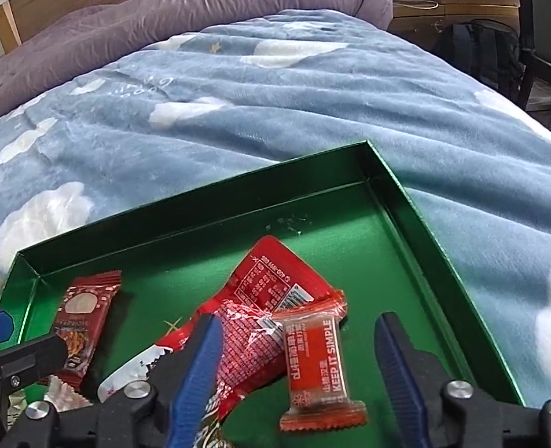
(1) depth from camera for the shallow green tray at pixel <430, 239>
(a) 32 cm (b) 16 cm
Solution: (b) 16 cm
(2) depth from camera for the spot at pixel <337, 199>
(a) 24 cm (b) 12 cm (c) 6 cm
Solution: (a) 24 cm
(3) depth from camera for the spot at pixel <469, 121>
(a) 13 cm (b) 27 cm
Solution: (b) 27 cm
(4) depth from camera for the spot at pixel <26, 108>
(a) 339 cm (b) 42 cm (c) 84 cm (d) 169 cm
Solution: (c) 84 cm
